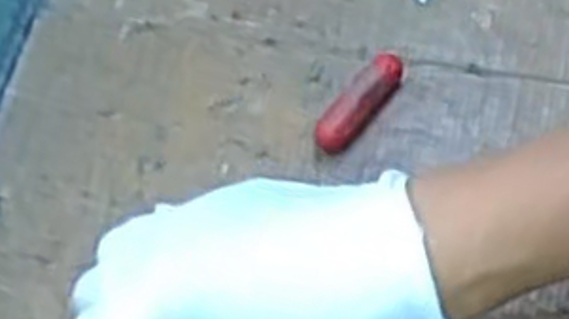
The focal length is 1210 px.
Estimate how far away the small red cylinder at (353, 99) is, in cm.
47.4
